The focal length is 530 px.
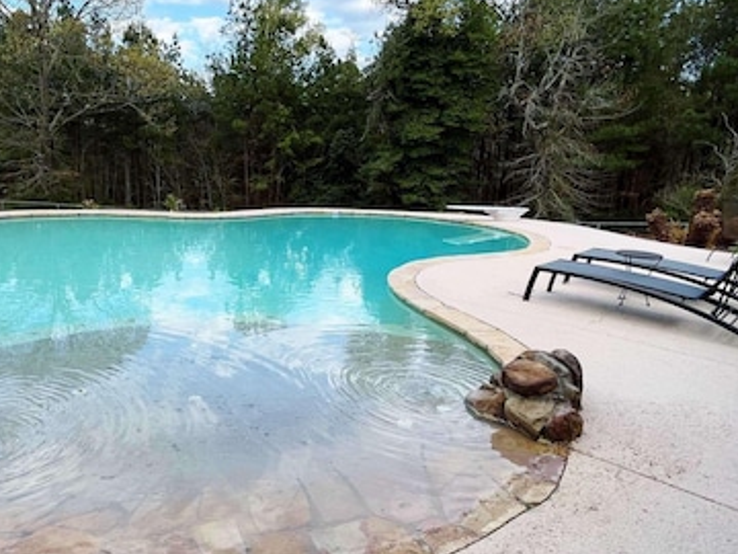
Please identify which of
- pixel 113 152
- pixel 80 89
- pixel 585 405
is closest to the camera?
pixel 585 405

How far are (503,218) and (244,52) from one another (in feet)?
33.5

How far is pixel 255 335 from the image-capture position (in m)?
4.29

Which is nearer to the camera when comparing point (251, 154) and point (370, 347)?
point (370, 347)

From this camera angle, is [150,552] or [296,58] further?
[296,58]

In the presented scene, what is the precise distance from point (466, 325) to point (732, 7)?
1682 centimetres

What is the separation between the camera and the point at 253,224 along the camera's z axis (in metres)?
11.5

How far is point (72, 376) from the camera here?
3.18 meters

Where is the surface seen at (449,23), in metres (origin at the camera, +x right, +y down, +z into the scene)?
(1.98, -6.80, 15.00)

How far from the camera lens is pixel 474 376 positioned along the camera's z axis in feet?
12.1

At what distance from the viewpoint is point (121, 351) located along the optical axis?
369cm

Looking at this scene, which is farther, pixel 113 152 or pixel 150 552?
pixel 113 152

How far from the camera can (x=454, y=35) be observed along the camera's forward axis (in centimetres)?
1525

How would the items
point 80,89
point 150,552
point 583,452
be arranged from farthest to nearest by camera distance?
point 80,89 > point 583,452 > point 150,552

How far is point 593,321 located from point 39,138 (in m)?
14.3

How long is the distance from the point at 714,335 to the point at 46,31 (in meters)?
14.8

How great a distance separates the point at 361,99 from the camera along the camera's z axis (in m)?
17.9

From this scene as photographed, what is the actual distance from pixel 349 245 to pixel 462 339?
556 centimetres

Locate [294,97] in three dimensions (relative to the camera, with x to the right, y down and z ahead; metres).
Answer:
(-2.58, -5.89, 17.22)

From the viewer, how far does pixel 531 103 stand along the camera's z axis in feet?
50.5

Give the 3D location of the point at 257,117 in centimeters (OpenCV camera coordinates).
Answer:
(-377, -523, 1703)

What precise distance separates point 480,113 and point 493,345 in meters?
12.7

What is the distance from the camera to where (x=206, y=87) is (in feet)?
56.0
